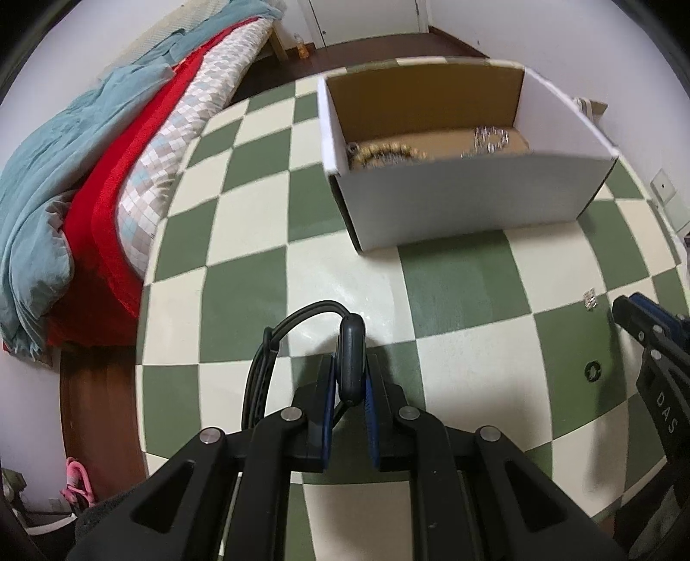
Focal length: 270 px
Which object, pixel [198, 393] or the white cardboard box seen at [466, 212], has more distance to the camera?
Pixel [198, 393]
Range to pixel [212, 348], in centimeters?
Approx. 16.8 cm
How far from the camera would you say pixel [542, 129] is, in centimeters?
Approx. 14.2 cm
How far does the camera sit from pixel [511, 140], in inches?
Approx. 7.0 in
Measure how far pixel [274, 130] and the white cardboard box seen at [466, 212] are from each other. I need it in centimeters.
Approx. 22.8 cm
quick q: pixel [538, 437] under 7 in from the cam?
Yes
